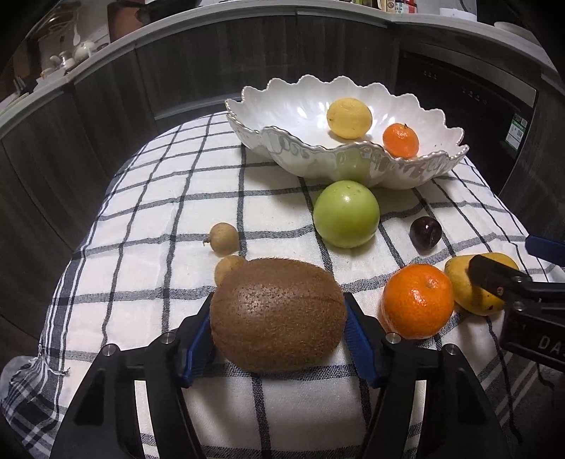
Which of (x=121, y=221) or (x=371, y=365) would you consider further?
(x=121, y=221)

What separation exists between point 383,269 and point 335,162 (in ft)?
0.274

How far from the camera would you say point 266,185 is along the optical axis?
0.209 m

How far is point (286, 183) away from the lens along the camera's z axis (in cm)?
21.0

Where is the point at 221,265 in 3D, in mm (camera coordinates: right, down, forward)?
(-35, 15, 127)

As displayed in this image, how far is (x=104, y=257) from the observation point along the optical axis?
0.518 feet

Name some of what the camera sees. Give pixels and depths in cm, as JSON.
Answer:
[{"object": "brown fuzzy kiwi", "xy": [277, 314], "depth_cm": 7.7}, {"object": "checked white cloth", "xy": [177, 198], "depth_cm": 20.3}]

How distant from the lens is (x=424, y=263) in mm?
143

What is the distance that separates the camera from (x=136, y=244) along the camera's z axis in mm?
166

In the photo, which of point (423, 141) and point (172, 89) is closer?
point (423, 141)

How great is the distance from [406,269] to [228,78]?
2.733 feet

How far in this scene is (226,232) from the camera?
5.84 inches

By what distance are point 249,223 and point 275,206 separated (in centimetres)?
2.9

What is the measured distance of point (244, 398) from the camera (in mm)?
93

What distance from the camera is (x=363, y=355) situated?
0.072 m

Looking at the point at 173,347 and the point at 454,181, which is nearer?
the point at 173,347

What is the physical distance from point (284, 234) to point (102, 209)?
0.233 m

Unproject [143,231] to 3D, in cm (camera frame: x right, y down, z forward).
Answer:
(-12.9, -0.9, 17.6)
